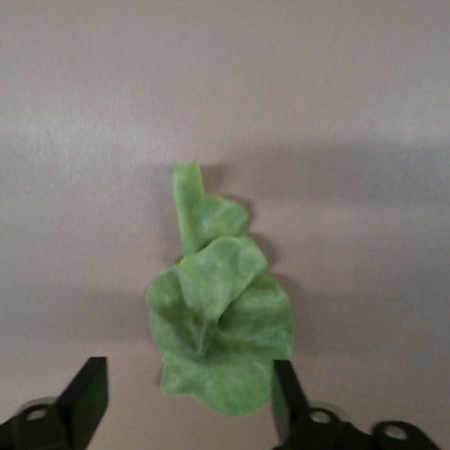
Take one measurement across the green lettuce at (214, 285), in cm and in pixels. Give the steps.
Real span ≈ 15.3 cm
Edge pixels: (193, 162), (238, 416)
Span in the image = √((238 − 193)² + (416 − 162)²) = 258 px
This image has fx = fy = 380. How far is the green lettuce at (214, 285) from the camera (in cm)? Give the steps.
Depth = focal length × real span ÷ span in the image = 380 × 15.3 ÷ 258 = 22.5 cm
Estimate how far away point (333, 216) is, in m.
0.211
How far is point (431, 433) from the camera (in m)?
0.236
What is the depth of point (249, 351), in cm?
22.0
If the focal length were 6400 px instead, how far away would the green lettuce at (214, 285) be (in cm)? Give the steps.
Depth = focal length × real span ÷ span in the image = 6400 × 15.3 ÷ 258 = 379.5 cm
